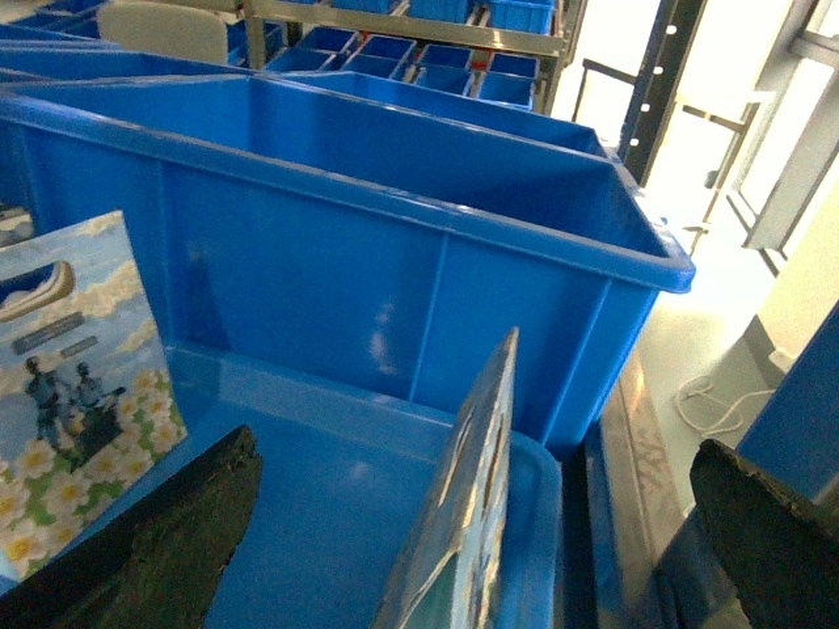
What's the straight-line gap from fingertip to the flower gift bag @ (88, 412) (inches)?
About 10.6 in.
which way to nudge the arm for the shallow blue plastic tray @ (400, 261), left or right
Left.
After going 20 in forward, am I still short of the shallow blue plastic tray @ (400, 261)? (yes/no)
No.
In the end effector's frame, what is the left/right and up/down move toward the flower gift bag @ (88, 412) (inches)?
Left: 7.8 in, then down: 4.5 in.
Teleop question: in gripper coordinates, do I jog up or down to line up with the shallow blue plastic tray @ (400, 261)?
Down.
